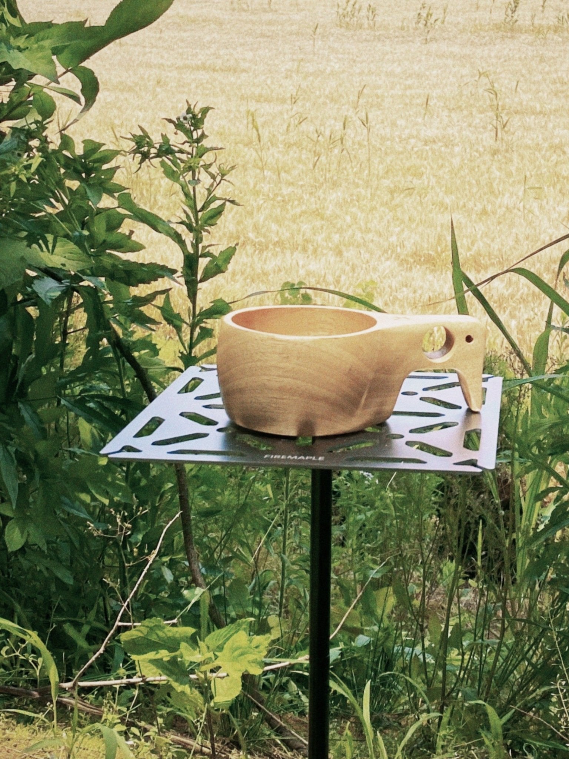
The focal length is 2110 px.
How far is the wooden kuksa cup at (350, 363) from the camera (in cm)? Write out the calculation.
Edge pixels: (216, 366), (483, 366)
Real span ≈ 14.2 cm
Apparent span = 483 - 216 = 267 px
Distance = focal length * real span / apparent span = 2110 * 14.2 / 267 = 112.2 cm
